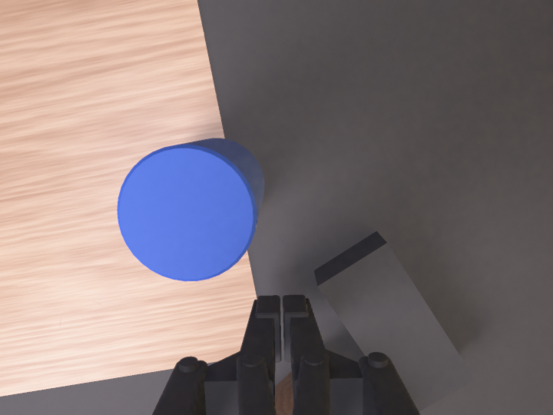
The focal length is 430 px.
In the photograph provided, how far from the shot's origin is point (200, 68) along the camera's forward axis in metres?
0.142

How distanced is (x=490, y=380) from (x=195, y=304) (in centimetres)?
11.5

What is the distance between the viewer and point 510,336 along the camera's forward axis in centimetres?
15.9

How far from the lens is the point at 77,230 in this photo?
15.3 centimetres

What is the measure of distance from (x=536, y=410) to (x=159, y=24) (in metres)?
0.197

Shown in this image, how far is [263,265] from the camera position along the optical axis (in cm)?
15.5

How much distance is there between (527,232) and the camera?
15.2 centimetres

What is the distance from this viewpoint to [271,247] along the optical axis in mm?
154

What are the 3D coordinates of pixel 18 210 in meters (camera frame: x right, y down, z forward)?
(-0.092, 0.001, 0.152)

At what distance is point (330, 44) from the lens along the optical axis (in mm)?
140

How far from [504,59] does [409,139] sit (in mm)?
39

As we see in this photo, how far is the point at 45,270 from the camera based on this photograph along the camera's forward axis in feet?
0.511

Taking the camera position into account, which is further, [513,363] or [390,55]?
[513,363]

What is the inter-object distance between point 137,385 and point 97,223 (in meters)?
0.065

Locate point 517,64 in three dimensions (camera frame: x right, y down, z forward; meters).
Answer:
(0.079, -0.047, 0.141)

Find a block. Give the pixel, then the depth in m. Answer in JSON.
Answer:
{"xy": [392, 319], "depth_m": 0.142}

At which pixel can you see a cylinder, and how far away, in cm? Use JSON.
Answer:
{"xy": [191, 208], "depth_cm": 9.8}
